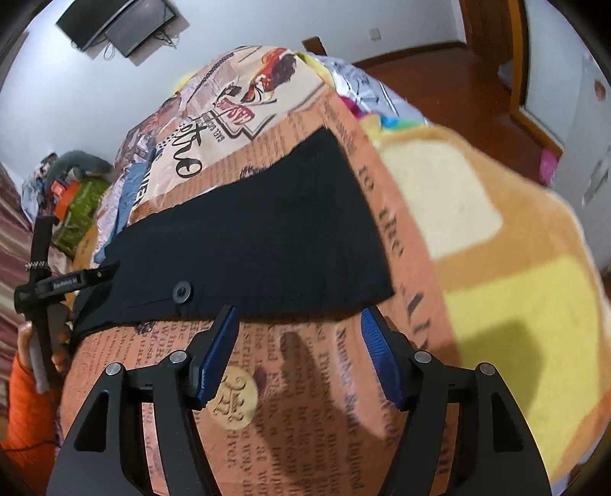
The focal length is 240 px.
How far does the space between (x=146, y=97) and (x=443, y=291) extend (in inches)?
68.66

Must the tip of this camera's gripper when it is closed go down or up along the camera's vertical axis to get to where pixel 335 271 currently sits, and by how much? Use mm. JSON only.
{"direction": "up", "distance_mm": 24}

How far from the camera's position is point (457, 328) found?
9.8cm

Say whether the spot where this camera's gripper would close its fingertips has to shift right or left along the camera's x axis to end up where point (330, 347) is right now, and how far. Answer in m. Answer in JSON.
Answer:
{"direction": "right", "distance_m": 0.020}

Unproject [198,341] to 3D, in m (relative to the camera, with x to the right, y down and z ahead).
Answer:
(-0.039, 0.034, 0.082)

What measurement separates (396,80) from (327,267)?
1.529m

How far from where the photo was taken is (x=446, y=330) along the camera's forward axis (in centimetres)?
10.1

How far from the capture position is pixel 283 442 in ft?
0.344

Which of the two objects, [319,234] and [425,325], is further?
[319,234]

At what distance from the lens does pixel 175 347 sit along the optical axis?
0.137 m

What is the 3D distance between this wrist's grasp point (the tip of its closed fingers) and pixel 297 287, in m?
0.028

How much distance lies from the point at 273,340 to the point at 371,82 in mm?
382

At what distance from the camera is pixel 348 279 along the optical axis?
148 mm

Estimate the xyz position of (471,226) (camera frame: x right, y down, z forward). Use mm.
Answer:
(107, -17, 117)

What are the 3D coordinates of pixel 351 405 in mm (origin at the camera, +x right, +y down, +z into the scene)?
(32, 93, 119)

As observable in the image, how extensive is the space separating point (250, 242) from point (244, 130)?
23.4 centimetres

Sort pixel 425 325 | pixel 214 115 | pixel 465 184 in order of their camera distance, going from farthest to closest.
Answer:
1. pixel 214 115
2. pixel 465 184
3. pixel 425 325

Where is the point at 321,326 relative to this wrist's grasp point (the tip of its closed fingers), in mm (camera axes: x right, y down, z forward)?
(14, 13, 25)

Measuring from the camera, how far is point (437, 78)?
95.9 centimetres

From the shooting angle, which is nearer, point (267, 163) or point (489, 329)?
point (489, 329)

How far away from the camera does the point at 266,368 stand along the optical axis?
0.453 feet

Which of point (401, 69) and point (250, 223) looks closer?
point (250, 223)

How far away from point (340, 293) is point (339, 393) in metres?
0.064

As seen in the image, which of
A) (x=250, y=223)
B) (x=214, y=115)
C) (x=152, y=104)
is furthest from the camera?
(x=152, y=104)

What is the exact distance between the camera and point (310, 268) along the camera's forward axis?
0.158 metres

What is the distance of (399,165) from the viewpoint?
0.539ft

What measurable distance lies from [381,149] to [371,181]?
3.5 centimetres
